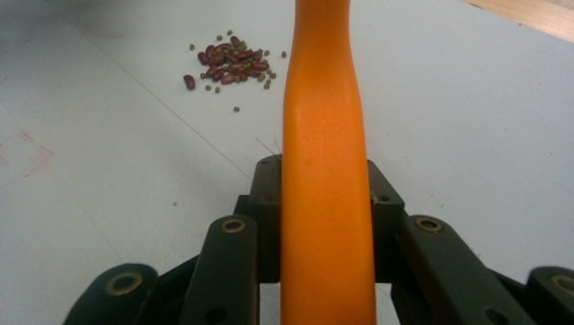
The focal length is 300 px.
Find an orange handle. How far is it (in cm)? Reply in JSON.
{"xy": [328, 266], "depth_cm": 6.9}
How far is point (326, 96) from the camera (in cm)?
8.6
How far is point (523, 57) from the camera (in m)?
0.27
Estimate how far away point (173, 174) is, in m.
0.21
